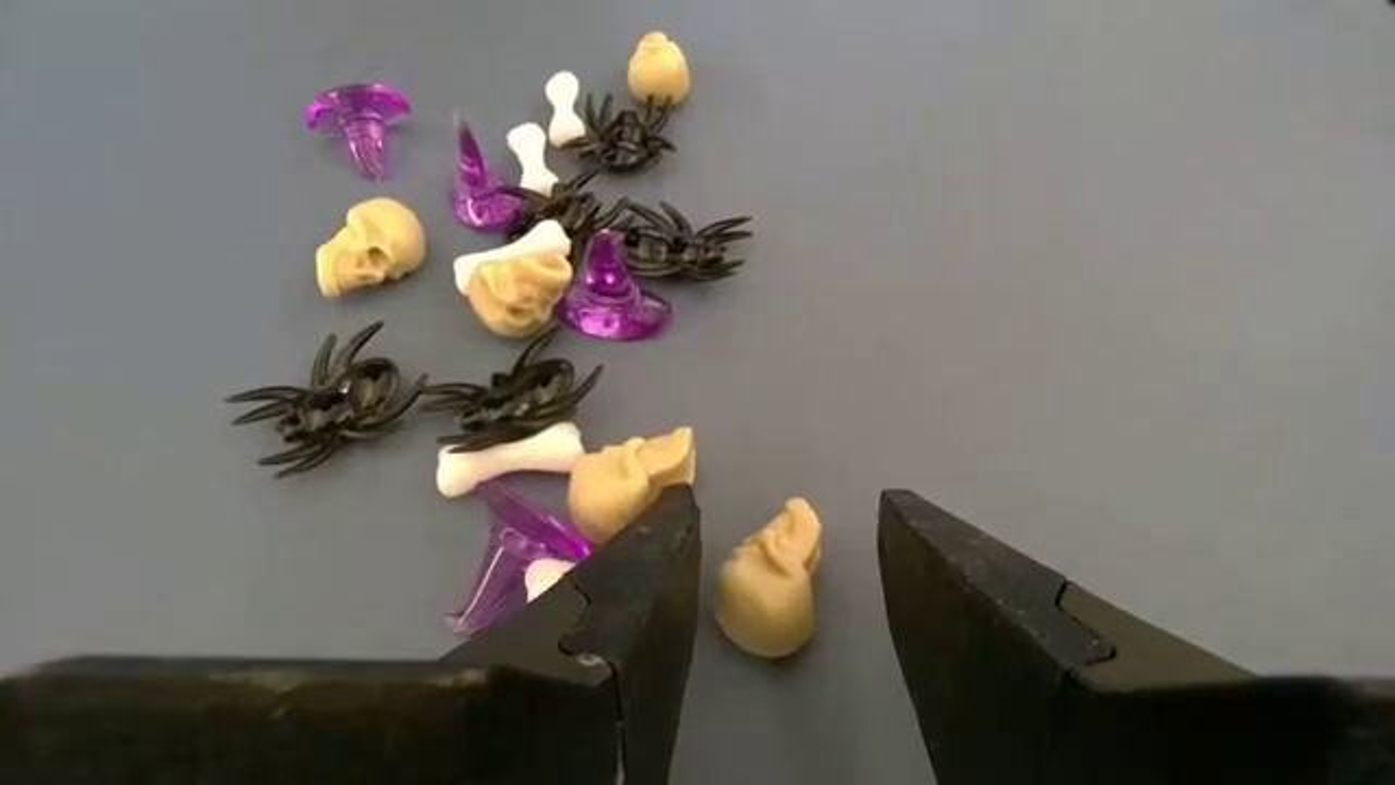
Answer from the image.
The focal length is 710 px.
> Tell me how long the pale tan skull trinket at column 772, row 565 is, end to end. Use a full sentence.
The estimated length of the pale tan skull trinket at column 772, row 565 is 2.1 centimetres.
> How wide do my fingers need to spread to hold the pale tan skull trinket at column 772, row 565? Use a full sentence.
In reality, the pale tan skull trinket at column 772, row 565 is 1.4 centimetres wide.
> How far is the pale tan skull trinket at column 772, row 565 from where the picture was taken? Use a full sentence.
The z-distance from the camera to the pale tan skull trinket at column 772, row 565 is 10.7 centimetres.
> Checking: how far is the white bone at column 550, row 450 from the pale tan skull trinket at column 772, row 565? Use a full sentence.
The white bone at column 550, row 450 and the pale tan skull trinket at column 772, row 565 sit about 4.2 centimetres from each other.
